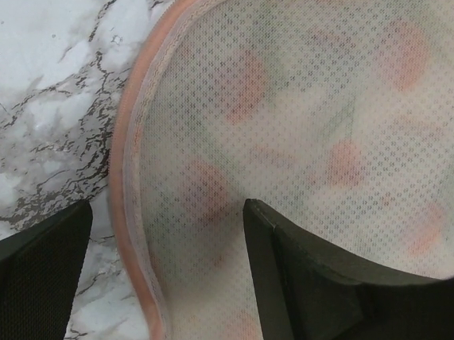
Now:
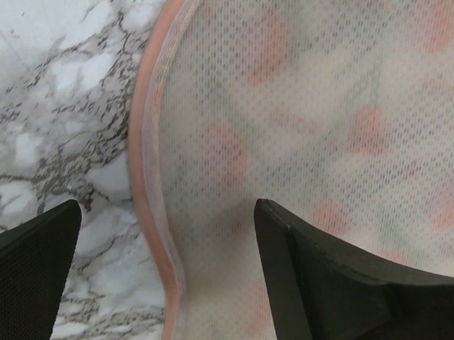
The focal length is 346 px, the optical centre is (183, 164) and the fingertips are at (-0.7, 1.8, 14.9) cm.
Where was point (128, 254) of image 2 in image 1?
[110, 291]
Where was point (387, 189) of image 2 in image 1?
[364, 219]
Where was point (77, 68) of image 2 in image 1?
[55, 107]
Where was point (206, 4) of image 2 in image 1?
[184, 45]
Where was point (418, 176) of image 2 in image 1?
[393, 206]
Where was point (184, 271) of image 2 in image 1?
[167, 308]
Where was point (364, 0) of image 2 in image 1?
[337, 41]
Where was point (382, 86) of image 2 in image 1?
[356, 122]
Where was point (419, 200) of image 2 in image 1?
[394, 229]
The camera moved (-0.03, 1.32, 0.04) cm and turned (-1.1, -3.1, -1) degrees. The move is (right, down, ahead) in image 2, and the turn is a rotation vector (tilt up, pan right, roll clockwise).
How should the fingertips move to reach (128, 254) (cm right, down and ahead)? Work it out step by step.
Match in image 1: (110, 291)
Lens distortion: small
Corrected for the turn = (110, 291) rotated by (1.1, 3.1, 1) degrees = (128, 281)
Disparity in y = 281 - 254 = 27 px
Pixels from centre = 281 - 164 = 117 px
Depth = (focal length * move down - pixels from centre * move ahead) / disparity = (346 * 1.32 - 117 * 0.04) / 27 = (456.72 - 4.68) / 27 = 452.04 / 27 = 16.7 cm
Right of the camera = (x - centre x) * depth / focal length = (128 - 183) * 16.7 / 346 = -2.7 cm
Down from the camera = (y - centre y) * depth / focal length = (254 - 164) * 16.7 / 346 = 4.3 cm
From the fingertips = (right, down, depth) - fingertips = (-2.7, 4.3, 16.7) - (-0.7, 1.8, 14.9) = (-2.0, 2.5, 1.8) cm
If I closed now, would that point be between the fingertips? no
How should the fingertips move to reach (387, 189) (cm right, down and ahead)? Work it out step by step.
Match in image 1: (364, 219)
Lens distortion: small
Corrected for the turn = (364, 219) rotated by (1.1, 3.1, 1) degrees = (387, 217)
Disparity in y = 217 - 189 = 28 px
Pixels from centre = 217 - 164 = 53 px
Depth = (focal length * move down - pixels from centre * move ahead) / disparity = (346 * 1.32 - 53 * 0.04) / 28 = (456.72 - 2.12) / 28 = 454.6 / 28 = 16.2 cm
Right of the camera: about 9.7 cm
Down from the camera: about 1.2 cm
From the fingertips = (right, down, depth) - fingertips = (9.7, 1.2, 16.2) - (-0.7, 1.8, 14.9) = (10.4, -0.6, 1.3) cm
If I closed now, would that point be between the fingertips? no
